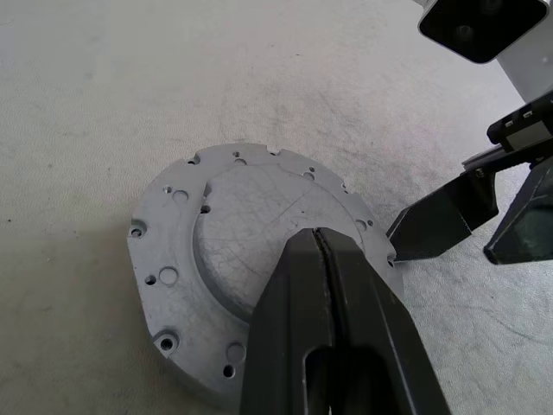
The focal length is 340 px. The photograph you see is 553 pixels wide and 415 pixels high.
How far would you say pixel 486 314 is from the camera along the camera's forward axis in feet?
0.56

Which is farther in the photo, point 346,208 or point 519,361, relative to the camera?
point 519,361

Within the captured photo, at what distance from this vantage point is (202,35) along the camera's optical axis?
0.22 m

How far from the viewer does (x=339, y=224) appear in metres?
0.12

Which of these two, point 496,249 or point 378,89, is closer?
point 496,249

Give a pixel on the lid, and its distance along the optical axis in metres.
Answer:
(199, 260), 0.092 metres

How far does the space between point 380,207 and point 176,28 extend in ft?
0.57

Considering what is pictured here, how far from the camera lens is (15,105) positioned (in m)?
0.15

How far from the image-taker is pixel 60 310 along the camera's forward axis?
0.359 ft

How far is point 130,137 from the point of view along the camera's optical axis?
15.8 centimetres

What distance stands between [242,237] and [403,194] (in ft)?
0.41

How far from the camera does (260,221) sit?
10.5 cm

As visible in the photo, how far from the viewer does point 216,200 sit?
104mm

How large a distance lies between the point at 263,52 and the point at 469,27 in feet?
0.44

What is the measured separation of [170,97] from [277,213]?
0.11 metres

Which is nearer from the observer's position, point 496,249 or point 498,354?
point 496,249

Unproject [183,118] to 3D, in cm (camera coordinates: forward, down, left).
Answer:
(17.6, -4.8, 4.8)

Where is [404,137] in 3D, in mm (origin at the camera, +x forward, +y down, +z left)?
(230, -49, -88)
